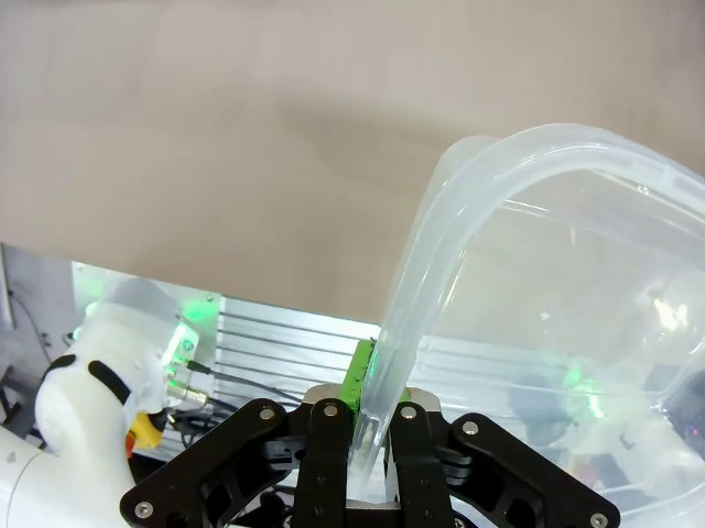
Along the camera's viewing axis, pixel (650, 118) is 12.6 in out.
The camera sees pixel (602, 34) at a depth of 11.2 in.
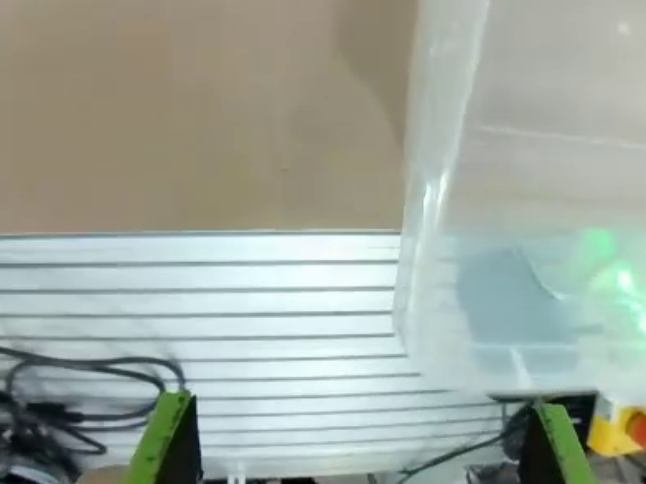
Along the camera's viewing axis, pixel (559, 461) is 4.4 in out.
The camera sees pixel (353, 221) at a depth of 10.8 in.
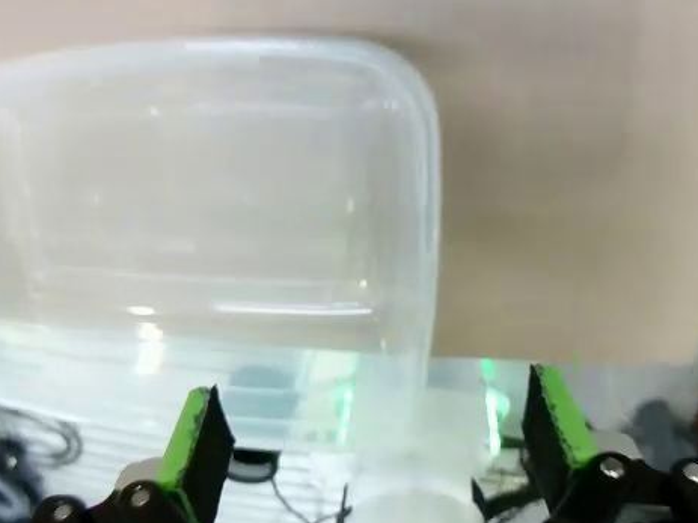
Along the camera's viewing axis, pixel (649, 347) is 13.6 in out.
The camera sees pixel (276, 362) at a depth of 15.1 in.
